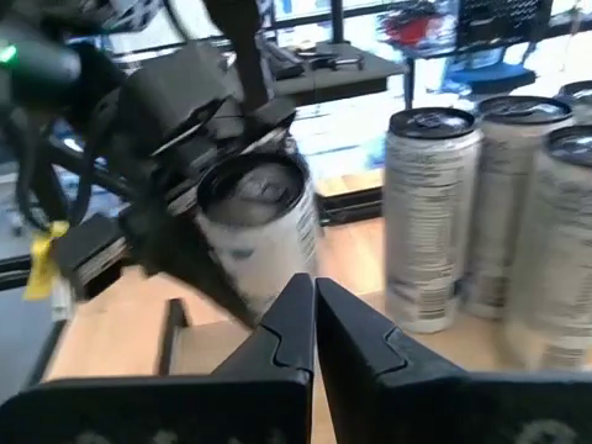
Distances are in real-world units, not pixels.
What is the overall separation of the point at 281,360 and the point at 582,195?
0.596 feet

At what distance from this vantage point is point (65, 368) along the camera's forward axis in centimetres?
50.5

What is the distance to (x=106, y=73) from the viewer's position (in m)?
0.240

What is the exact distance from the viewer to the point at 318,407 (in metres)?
0.266

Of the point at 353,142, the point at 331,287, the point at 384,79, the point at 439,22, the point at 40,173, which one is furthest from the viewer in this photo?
the point at 353,142

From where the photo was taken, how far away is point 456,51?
213.2 cm

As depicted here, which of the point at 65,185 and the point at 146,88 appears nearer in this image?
the point at 146,88

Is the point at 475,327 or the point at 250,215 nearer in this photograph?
the point at 250,215

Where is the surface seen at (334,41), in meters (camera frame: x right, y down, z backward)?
(0.134, -0.627, -1.386)

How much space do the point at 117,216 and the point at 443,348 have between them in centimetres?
23.9

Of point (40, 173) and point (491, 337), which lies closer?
point (491, 337)

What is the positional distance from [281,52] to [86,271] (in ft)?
3.648

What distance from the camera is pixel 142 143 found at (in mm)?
221

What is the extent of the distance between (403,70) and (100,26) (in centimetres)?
96.1

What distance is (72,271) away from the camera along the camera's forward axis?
186 millimetres

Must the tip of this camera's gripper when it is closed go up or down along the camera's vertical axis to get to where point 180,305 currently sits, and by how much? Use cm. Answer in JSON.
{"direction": "down", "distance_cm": 4.9}

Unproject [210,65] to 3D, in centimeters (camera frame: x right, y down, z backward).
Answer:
(-4.5, -8.3, -21.0)

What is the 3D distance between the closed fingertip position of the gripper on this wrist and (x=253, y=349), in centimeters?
4.7

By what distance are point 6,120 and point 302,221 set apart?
0.159 m

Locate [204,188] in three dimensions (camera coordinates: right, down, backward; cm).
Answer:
(-4.6, -1.7, -20.0)

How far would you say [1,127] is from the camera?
0.198m

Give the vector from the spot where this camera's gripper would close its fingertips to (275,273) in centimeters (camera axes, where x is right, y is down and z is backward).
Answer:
(-1.8, 0.9, -10.8)

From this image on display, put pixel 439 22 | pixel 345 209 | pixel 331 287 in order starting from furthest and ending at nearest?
pixel 439 22 → pixel 345 209 → pixel 331 287

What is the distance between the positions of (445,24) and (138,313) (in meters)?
2.439

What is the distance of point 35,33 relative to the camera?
20.3cm

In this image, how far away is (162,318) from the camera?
1.847 feet

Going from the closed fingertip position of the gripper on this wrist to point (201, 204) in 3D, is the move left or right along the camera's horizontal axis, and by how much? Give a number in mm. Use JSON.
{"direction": "left", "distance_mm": 54}
